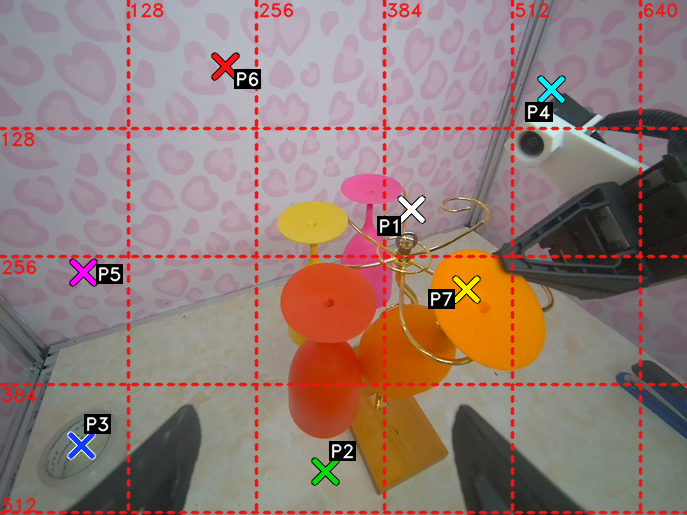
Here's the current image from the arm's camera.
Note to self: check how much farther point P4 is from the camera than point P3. 28.5 centimeters
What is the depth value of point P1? 86.0 centimeters
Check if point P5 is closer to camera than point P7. No
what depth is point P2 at 43.3 centimeters
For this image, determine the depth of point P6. 48.9 centimeters
